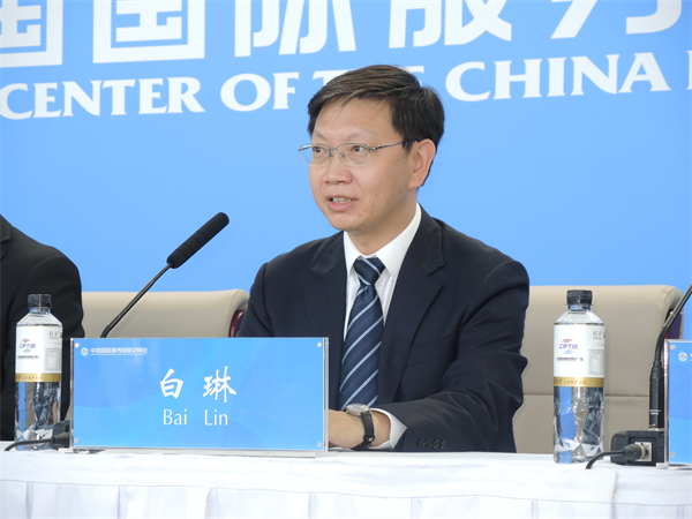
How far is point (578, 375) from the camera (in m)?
3.367
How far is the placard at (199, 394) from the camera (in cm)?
357.0
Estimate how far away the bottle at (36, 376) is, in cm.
377.0
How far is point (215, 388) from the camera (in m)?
3.532
